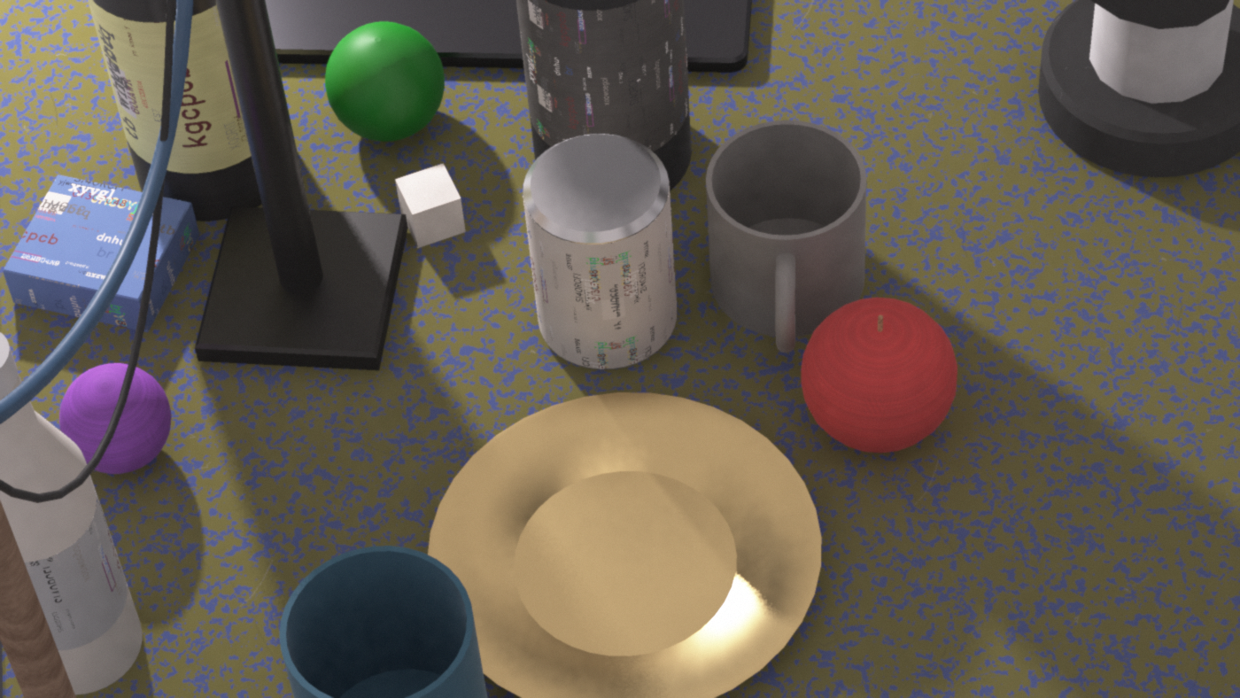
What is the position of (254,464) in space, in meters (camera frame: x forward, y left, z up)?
(1.486, 0.189, -0.060)

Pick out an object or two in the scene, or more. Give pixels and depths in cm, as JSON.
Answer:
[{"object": "plate", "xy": [630, 549], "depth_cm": 143.5}, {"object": "ball", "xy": [384, 81], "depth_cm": 157.2}]

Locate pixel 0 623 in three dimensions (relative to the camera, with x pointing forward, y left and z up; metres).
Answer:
(1.077, 0.232, -0.103)

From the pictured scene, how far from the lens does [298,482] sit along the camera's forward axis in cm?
147.7

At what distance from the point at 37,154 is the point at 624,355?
1.234ft

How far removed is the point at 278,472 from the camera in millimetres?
1482

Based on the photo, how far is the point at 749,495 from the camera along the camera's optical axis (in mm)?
1444

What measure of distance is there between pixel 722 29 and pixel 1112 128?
236 mm

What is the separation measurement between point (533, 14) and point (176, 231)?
0.769ft

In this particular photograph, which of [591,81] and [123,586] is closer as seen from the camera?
[123,586]

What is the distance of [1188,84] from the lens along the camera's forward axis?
1.55 metres

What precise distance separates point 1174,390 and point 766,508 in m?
0.23

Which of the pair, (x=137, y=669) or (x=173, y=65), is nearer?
(x=173, y=65)

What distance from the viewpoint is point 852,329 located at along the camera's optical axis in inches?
56.25

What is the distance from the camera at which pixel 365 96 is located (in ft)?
5.17

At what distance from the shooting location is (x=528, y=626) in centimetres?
140.7

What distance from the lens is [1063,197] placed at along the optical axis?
5.149 ft

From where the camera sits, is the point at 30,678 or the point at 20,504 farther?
the point at 20,504
